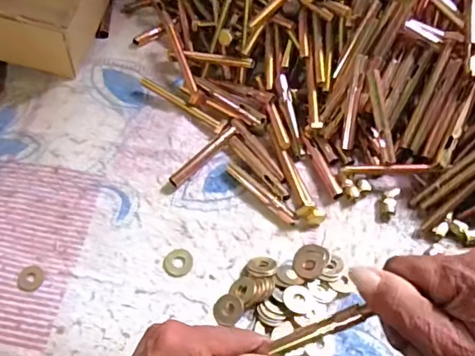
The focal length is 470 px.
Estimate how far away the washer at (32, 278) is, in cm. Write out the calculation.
Endpoints: (17, 278), (45, 278)
Actual size: about 2.4 cm
Size in pixels = 45 - 17 = 28 px
Depth = focal length * actual size / size in pixels = 470 * 2.4 / 28 = 40.3 cm
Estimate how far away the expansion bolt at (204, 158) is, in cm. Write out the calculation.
Endpoints: (170, 186), (235, 128)
Actual size: about 8.4 cm
Size in pixels = sqrt((235 - 170)^2 + (186 - 128)^2) = 87 px
Depth = focal length * actual size / size in pixels = 470 * 8.4 / 87 = 45.4 cm
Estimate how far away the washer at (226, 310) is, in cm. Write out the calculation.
Endpoints: (228, 293), (228, 326)
Actual size: about 2.7 cm
Size in pixels = 326 - 293 = 33 px
Depth = focal length * actual size / size in pixels = 470 * 2.7 / 33 = 38.5 cm
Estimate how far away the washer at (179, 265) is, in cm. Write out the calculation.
Endpoints: (162, 263), (193, 263)
Actual size: about 2.7 cm
Size in pixels = 193 - 162 = 31 px
Depth = focal length * actual size / size in pixels = 470 * 2.7 / 31 = 40.9 cm
